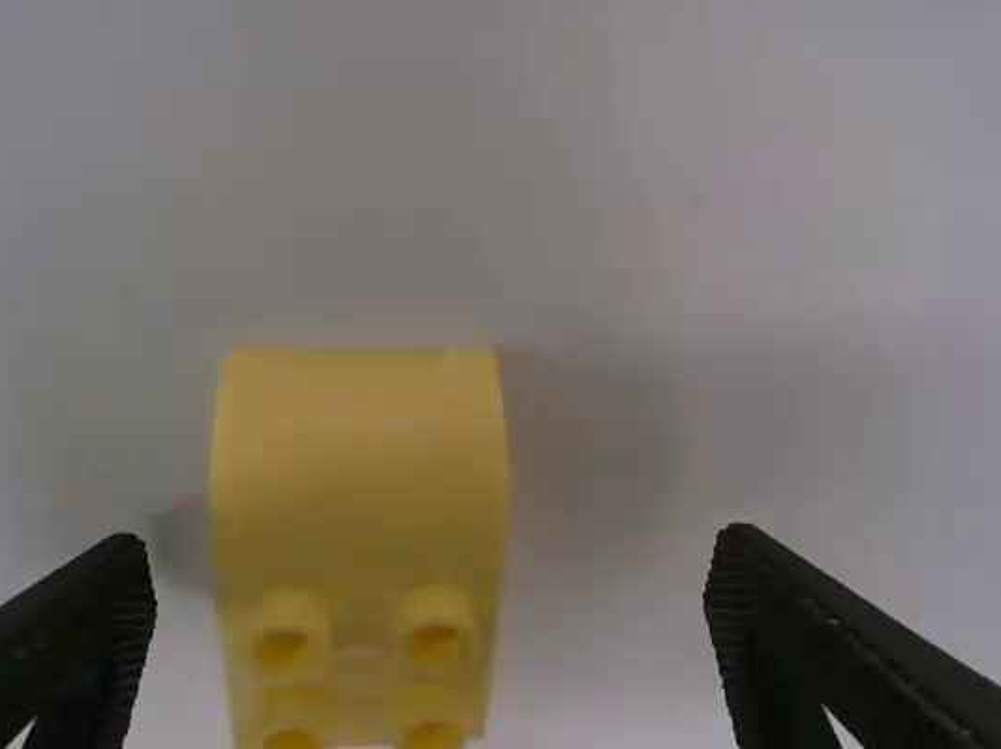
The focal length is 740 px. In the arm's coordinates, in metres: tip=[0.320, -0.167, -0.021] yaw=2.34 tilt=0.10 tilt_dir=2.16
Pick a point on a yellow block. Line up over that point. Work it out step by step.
Yellow block: at (359, 470)
Spot straight below the gripper: (433, 571)
Error right in the picture ~ -0.008 m
Error up in the picture ~ 0.023 m
Picture right, in the arm's axes = (cos(yaw), sin(yaw)) = (cos(2.34), sin(2.34)) = (-0.696, 0.718)
Picture up, in the arm's axes = (-sin(yaw), cos(yaw)) = (-0.718, -0.696)
Move = error right * picture right + error up * picture up = -0.008 * (-0.696, 0.718) + 0.023 * (-0.718, -0.696) = (-0.011, -0.022) m
Goal = tip + move = (0.320, -0.167) + (-0.011, -0.022) = (0.309, -0.189) m
Length of the move = sqrt((-0.011)**2 + (-0.022)**2) = 0.025 m
Lined up already (within 0.02 m)? 0.025 >= 0.02, so no
